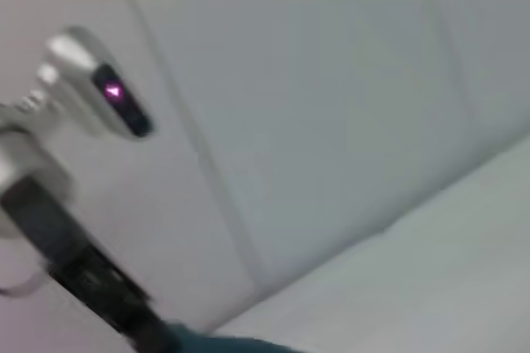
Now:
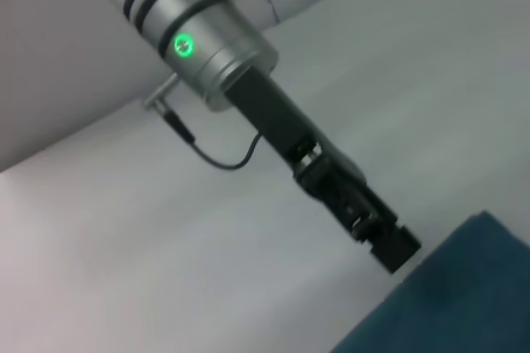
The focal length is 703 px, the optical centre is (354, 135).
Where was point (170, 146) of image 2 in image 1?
out of view
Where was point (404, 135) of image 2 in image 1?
out of view
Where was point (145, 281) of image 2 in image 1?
out of view
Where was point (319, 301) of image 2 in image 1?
out of view
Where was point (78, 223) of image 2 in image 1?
out of view
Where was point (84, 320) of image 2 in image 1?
out of view
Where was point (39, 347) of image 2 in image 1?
out of view
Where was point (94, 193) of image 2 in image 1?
out of view
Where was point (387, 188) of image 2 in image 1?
out of view
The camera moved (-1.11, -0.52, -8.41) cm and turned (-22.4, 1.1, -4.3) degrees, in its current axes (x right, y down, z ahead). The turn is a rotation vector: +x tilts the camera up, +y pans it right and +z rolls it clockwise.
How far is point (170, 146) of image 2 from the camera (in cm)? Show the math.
Match in image 1: out of view, so can't triangulate
Depth by eye ≈ 74.5 cm
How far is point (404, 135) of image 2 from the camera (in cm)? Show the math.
Match in image 1: out of view, so can't triangulate
Depth by eye ≈ 60.5 cm
